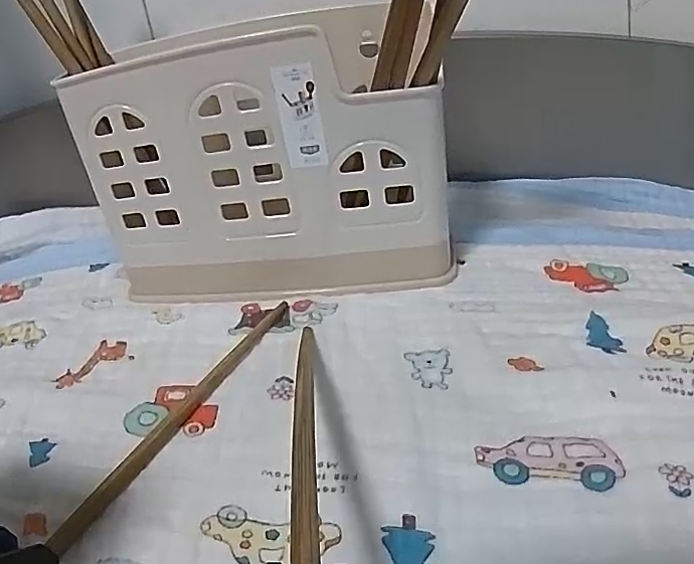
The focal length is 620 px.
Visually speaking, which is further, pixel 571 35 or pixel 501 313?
pixel 571 35

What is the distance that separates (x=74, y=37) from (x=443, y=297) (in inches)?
9.86

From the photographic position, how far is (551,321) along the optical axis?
0.948 ft

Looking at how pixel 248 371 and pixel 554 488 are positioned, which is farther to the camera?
pixel 248 371

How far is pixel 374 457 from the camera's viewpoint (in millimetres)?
225

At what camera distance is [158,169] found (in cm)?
30.9

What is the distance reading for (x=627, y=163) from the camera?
402mm

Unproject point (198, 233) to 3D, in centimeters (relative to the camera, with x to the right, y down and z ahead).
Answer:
(-7.8, -2.7, 32.7)

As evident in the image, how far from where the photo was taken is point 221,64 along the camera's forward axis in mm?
272

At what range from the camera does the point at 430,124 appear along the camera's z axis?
288 mm

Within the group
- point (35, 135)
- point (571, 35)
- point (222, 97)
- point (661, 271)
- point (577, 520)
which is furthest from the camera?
point (35, 135)

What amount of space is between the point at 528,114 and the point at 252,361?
9.84 inches

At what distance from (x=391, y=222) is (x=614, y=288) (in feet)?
0.400

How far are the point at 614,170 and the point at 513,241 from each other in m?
0.114

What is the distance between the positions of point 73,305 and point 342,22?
23.4 cm

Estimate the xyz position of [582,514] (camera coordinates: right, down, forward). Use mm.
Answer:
(83, 75, 191)

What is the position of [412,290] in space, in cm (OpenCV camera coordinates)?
(3.5, 0.4, 32.8)

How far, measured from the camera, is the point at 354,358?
279 millimetres

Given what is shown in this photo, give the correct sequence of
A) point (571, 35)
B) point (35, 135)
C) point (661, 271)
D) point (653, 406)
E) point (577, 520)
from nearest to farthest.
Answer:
1. point (577, 520)
2. point (653, 406)
3. point (661, 271)
4. point (571, 35)
5. point (35, 135)

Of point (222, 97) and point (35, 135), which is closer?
point (222, 97)

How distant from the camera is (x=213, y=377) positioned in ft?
0.910

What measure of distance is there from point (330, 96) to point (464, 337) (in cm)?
12.7

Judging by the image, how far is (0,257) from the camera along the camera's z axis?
0.446 metres
